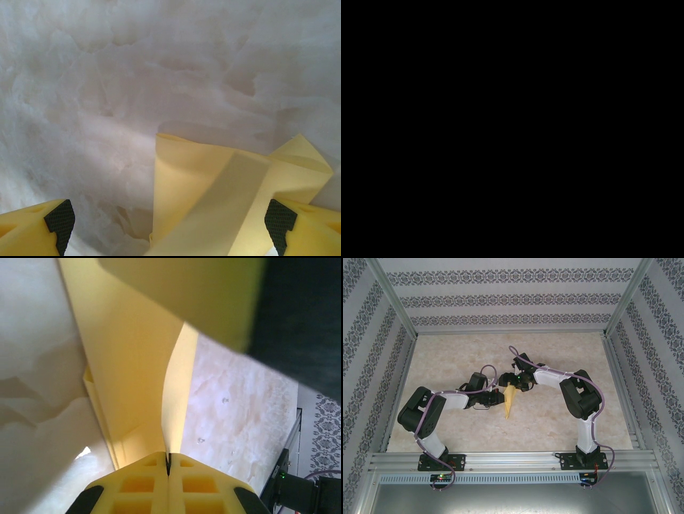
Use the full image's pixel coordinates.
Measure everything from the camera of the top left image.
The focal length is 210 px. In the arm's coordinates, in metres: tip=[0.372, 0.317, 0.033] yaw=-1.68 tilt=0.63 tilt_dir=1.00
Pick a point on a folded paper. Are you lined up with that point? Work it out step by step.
Folded paper: pixel (213, 181)
Where the gripper would land, going straight down: (191, 193)
Gap right in the image: about 0.012 m
Gap up in the image: about 0.009 m
Image right, in the arm's axes = (cos(yaw), sin(yaw)) = (cos(-1.68), sin(-1.68)) = (-0.109, -0.994)
Image up, in the arm's axes = (-sin(yaw), cos(yaw)) = (0.994, -0.109)
Move = gap right * image right + gap up * image up = 0.012 * (-0.109, -0.994) + 0.009 * (0.994, -0.109) = (0.008, -0.013) m
New position = tip + move = (0.372, 0.317) + (0.008, -0.013) = (0.380, 0.304) m
Length of the move = sqrt(0.008^2 + (-0.013)^2) = 0.015 m
Lined up (within 0.02 m)? 0.015 < 0.02, so yes
